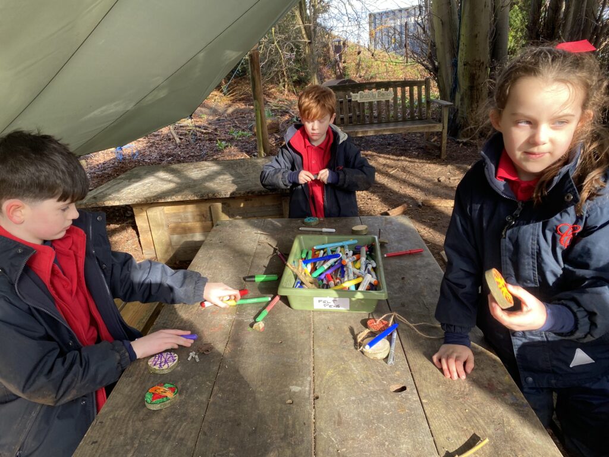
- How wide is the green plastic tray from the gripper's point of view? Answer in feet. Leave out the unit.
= 0.9
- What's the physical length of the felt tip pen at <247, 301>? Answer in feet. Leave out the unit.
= 0.4
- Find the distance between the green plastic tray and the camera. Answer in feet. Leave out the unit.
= 4.7
